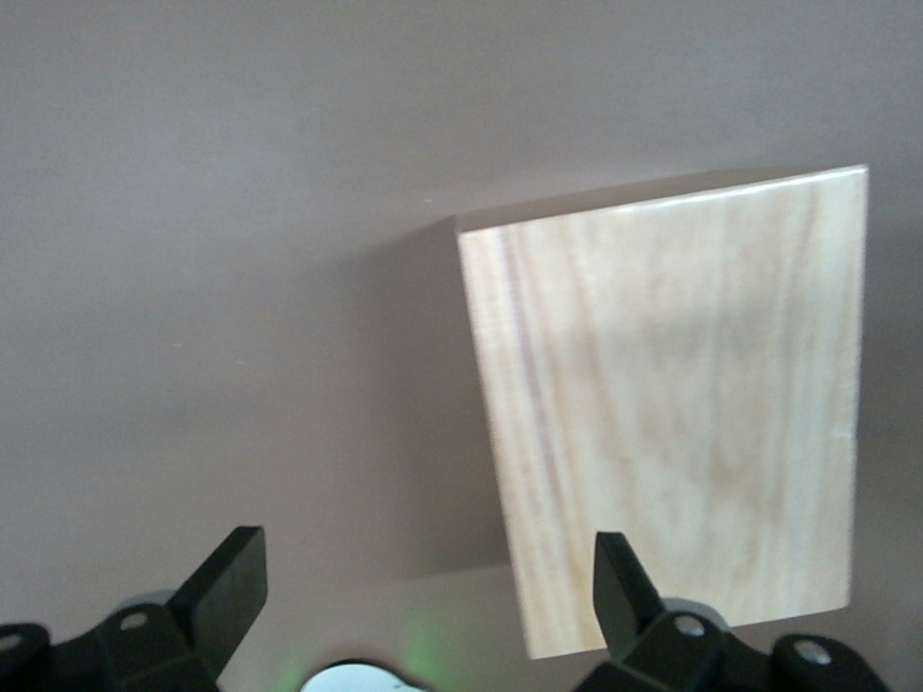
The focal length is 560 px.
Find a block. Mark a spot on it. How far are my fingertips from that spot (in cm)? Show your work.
Where the fingertips would meet: pixel (430, 563), depth ≈ 16.4 cm
Block: pixel (665, 325), depth ≈ 37.0 cm
Forward = object depth − fingertip depth = 37.0 − 16.4 = 20.6 cm
Right of the fingertips ≈ 14.3 cm
Down from the fingertips ≈ -8.0 cm
Straight-line distance = √(forward² + right² + down²) = √(20.6² + 14.3² + (-8.0)²) = 26.3 cm
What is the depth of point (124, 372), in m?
0.586
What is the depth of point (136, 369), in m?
0.586
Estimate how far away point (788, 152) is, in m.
0.545
